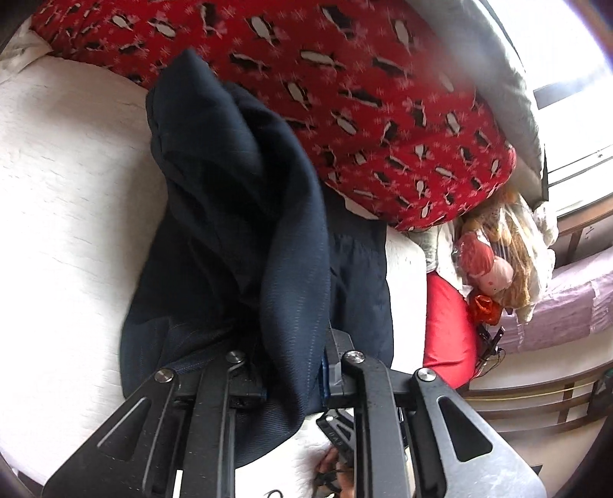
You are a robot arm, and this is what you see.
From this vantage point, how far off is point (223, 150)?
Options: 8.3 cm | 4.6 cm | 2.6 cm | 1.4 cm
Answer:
8.3 cm
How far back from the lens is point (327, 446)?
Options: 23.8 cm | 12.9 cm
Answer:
23.8 cm
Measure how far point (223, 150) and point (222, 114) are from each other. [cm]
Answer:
1.6 cm
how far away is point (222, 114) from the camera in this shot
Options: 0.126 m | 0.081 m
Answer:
0.081 m
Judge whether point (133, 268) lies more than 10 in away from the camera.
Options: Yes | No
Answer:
No
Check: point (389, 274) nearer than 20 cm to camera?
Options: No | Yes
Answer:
No
